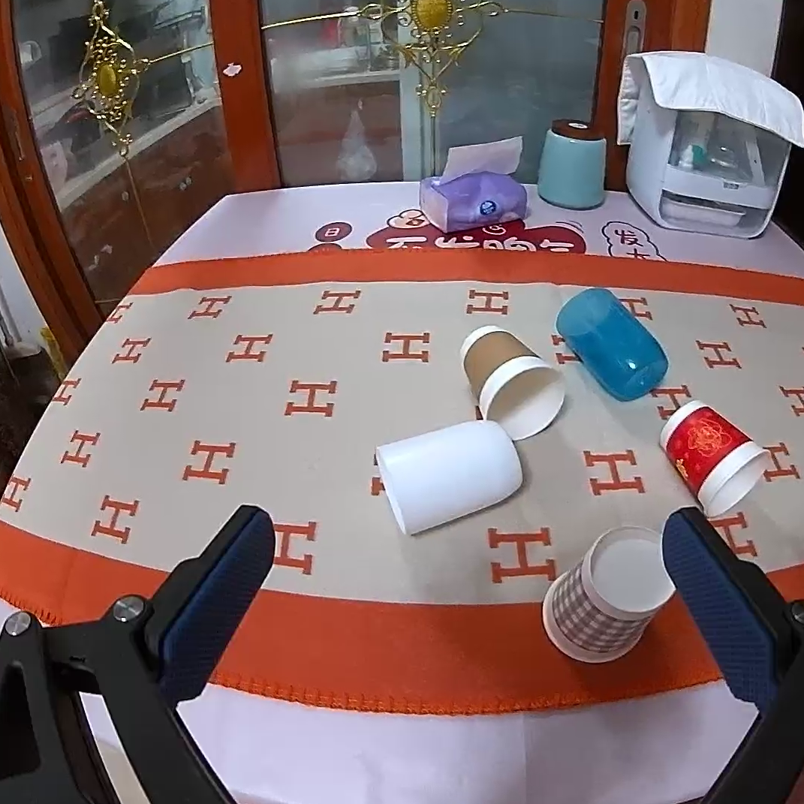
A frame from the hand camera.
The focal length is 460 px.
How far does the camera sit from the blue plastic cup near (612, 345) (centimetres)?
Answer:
I'd say 40.4 cm.
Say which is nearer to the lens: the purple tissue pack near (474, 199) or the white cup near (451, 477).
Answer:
The white cup, it seems.
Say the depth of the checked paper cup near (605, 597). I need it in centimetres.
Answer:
21.2 cm from the camera.
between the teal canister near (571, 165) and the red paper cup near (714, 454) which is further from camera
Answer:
The teal canister is the farther one.
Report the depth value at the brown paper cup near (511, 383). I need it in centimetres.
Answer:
The depth is 36.1 cm.
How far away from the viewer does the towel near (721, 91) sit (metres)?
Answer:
Roughly 0.501 m.
